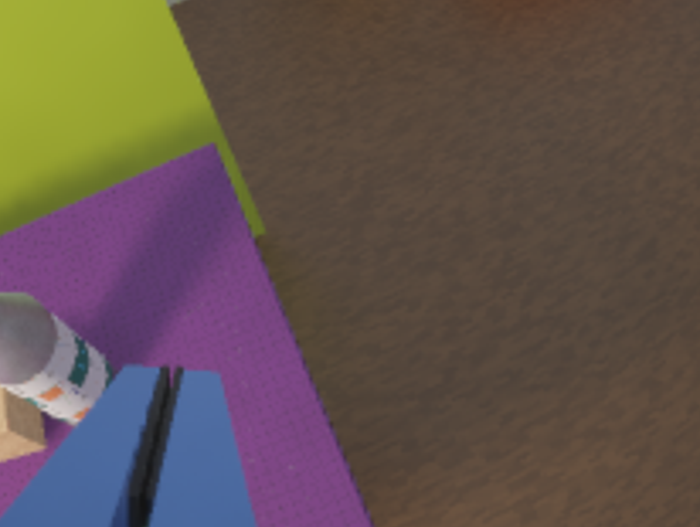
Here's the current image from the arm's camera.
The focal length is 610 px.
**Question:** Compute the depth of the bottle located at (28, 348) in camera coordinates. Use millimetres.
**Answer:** Its depth is about 357 mm.

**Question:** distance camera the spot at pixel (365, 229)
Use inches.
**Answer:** Looks like 49.5 in.

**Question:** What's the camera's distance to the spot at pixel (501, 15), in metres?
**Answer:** I'd estimate 1.518 m.

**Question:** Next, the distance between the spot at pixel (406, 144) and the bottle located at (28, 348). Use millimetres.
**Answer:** It comes to 1095 mm.

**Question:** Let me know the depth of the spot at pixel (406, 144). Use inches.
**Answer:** About 53.1 in from the camera.

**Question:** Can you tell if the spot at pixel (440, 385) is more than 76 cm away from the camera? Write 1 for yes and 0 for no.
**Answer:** 1

